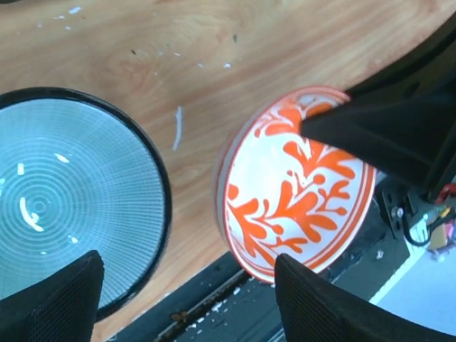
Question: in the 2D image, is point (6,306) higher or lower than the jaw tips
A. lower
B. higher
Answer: A

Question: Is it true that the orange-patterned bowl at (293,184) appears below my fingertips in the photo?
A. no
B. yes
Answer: A

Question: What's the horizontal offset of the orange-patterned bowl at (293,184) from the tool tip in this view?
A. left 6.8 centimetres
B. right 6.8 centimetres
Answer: B

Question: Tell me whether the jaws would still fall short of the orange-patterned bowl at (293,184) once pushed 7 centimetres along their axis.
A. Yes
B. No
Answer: A

